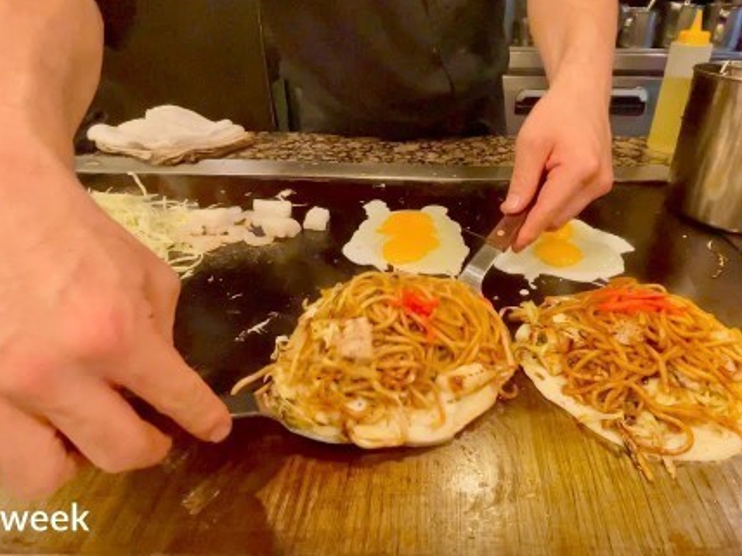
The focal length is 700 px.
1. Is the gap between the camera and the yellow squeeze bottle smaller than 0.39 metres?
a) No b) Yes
a)
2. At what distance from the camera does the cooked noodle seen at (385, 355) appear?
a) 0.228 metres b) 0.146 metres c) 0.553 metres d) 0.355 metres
c)
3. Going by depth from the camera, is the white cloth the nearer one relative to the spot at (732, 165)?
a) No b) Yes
a)
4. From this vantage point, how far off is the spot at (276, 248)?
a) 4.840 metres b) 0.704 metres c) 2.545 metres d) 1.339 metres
b)
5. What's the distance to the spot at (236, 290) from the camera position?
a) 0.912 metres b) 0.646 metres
b)
